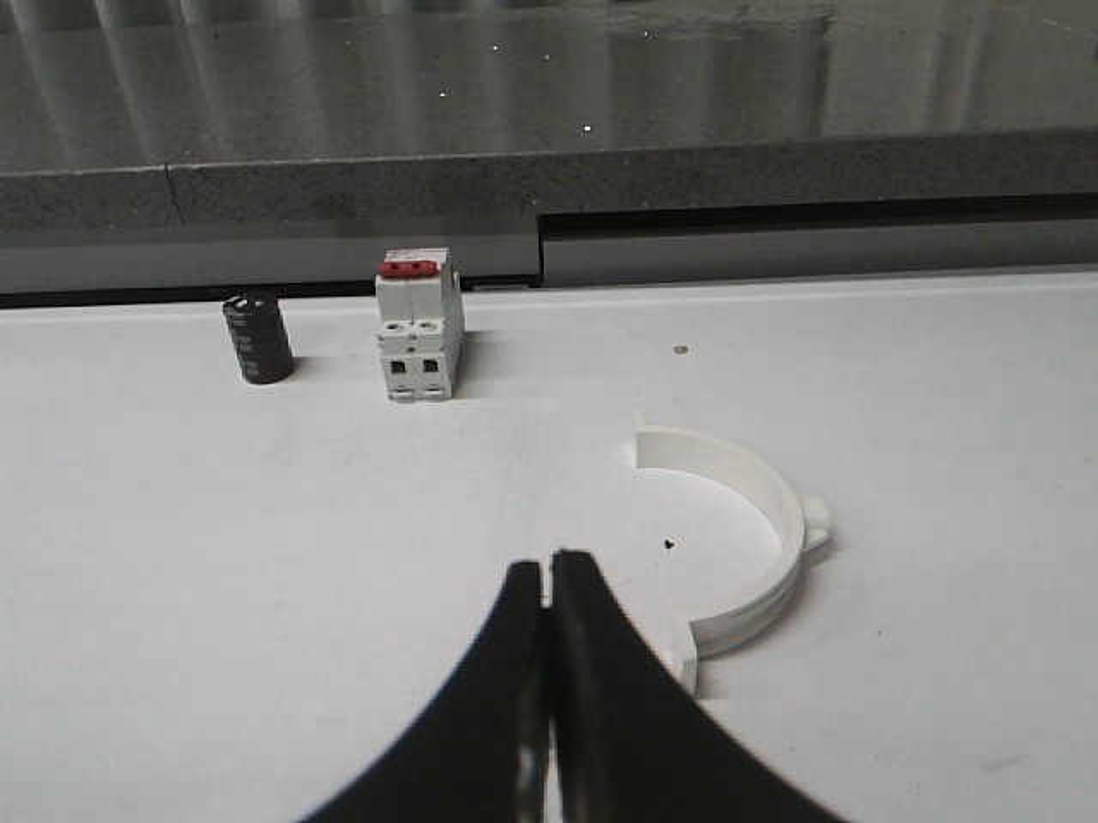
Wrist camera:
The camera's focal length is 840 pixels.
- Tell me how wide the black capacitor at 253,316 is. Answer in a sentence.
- Side to side, the width of the black capacitor at 253,316 is about 1.1 in.
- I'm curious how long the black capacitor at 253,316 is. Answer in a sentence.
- In real life, the black capacitor at 253,316 is about 2.0 in long.
